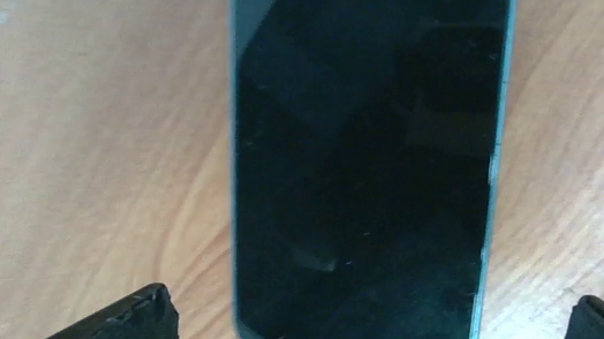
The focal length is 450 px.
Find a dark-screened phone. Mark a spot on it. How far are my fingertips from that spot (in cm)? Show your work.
Where the fingertips would meet: at (374, 309), depth: about 9.6 cm
Dark-screened phone: at (368, 135), depth: about 11.6 cm
Ahead = object depth - fingertip depth = 11.6 - 9.6 = 2.0 cm
Right of the fingertips: about -0.1 cm
Down from the fingertips: about -3.8 cm
Distance = sqrt(ahead^2 + right^2 + down^2) = sqrt(2.0^2 + (-0.1)^2 + (-3.8)^2) = 4.3 cm
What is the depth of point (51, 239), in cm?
14.7
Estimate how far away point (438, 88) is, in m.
0.11
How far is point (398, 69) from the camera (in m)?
0.11
